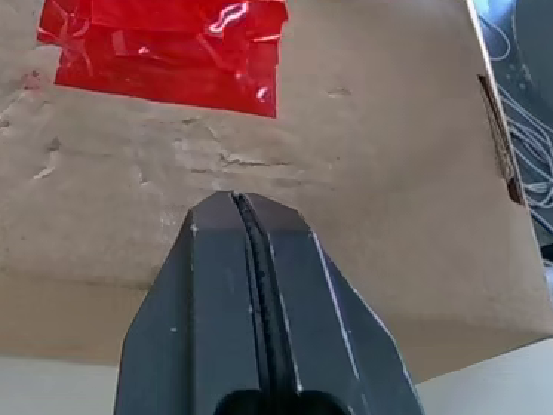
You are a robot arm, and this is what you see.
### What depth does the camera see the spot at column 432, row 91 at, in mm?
143 millimeters

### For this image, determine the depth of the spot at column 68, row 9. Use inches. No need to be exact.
5 inches

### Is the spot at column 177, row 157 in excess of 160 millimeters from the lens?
no

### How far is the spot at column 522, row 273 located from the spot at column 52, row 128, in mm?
100 millimeters

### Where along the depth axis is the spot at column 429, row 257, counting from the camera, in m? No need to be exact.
0.12 meters

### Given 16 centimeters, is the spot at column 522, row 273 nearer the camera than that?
yes

